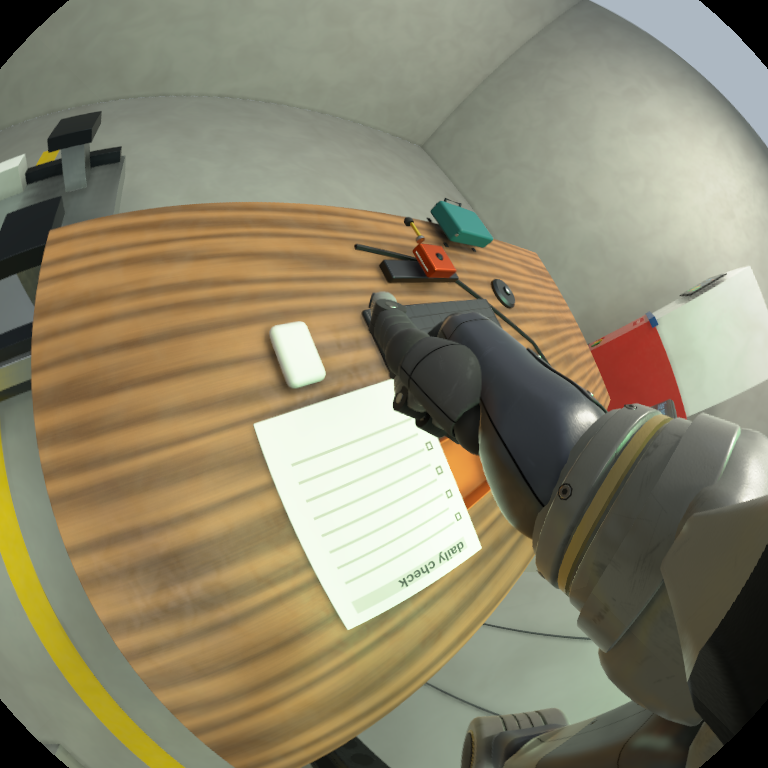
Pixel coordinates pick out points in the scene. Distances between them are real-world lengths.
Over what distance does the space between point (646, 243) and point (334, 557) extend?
379.9cm

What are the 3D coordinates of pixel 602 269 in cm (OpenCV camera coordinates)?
(247.4, -129.6, 258.6)

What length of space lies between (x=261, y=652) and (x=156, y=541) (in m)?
0.198

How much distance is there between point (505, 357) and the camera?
0.097 m

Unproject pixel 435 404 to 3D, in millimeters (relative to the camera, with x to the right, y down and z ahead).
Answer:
(18, 7, 105)

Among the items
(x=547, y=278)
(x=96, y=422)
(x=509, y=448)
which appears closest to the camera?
(x=509, y=448)

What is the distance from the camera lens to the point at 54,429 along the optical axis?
0.211 m

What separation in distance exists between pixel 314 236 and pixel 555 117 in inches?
160.76

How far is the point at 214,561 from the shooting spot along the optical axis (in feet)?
0.930

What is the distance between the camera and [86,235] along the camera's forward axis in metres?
0.288

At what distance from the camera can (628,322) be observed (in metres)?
2.521

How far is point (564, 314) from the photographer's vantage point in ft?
4.534

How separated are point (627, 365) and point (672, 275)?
155.5cm

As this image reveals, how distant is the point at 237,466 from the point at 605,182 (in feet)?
13.208

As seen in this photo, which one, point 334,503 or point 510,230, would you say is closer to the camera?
point 334,503

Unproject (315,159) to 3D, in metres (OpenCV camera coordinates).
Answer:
(-0.601, -1.971, 2.067)

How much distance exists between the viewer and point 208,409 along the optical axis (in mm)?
352

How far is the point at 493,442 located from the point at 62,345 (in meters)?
0.513

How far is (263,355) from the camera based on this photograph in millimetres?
424

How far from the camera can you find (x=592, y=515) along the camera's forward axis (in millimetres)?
49

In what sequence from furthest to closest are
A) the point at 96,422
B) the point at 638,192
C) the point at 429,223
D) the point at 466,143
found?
the point at 466,143, the point at 638,192, the point at 429,223, the point at 96,422

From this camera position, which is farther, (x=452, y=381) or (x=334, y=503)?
(x=334, y=503)

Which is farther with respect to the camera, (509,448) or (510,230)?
(510,230)
